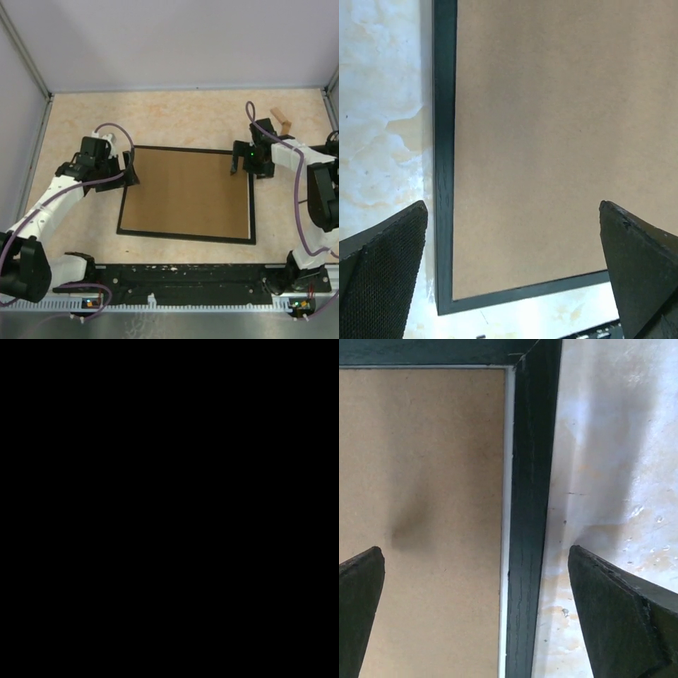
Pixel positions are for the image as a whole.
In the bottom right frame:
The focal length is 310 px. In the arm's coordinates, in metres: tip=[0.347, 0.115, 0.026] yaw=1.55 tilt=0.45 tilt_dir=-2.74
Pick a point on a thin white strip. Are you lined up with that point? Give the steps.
Thin white strip: pixel (508, 480)
Where the gripper would land: (477, 548)
Error right in the picture: about 0.013 m
Error up in the picture: about 0.037 m
Picture right, in the arm's axes = (cos(yaw), sin(yaw)) = (cos(1.55), sin(1.55)) = (0.021, 1.000)
Picture up, in the arm's axes = (-sin(yaw), cos(yaw)) = (-1.000, 0.021)
Move = error right * picture right + error up * picture up = 0.013 * (0.021, 1.000) + 0.037 * (-1.000, 0.021) = (-0.037, 0.014) m
Target = tip + move = (0.347, 0.115) + (-0.037, 0.014) = (0.310, 0.129) m
Distance to move = sqrt((-0.037)^2 + 0.014^2) = 0.040 m
Lined up (within 0.02 m)? 0.040 >= 0.02, so no
